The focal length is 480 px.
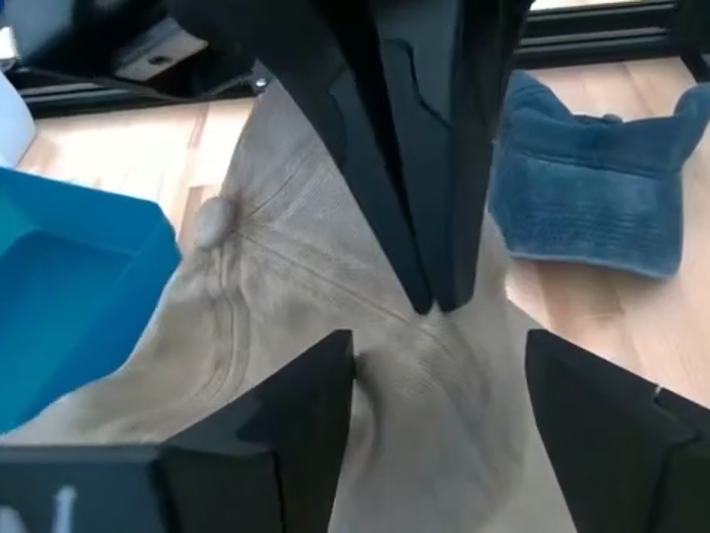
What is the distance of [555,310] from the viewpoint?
0.32 m

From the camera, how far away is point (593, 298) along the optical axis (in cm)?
31.8

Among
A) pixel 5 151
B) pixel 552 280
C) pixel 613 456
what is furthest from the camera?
pixel 5 151

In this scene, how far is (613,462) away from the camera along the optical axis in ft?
0.22

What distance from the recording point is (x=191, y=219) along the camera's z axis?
0.41m

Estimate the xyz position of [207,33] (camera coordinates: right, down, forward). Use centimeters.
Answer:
(-3.0, -4.7, 10.0)

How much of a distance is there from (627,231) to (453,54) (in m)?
0.27

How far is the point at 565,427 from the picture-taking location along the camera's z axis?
8.2 cm

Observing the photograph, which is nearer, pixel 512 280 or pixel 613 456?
pixel 613 456

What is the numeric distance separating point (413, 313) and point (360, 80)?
55 millimetres

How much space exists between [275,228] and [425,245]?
0.06m

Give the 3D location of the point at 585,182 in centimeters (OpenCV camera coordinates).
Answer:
(15.9, -5.8, 31.8)

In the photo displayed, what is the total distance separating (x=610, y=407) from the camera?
0.07 metres

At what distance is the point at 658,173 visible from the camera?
317 millimetres

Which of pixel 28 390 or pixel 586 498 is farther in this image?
pixel 28 390

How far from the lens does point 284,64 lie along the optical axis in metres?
0.10

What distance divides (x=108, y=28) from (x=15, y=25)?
2.3cm

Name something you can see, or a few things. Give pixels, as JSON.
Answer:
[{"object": "crown cloth", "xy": [435, 317]}]
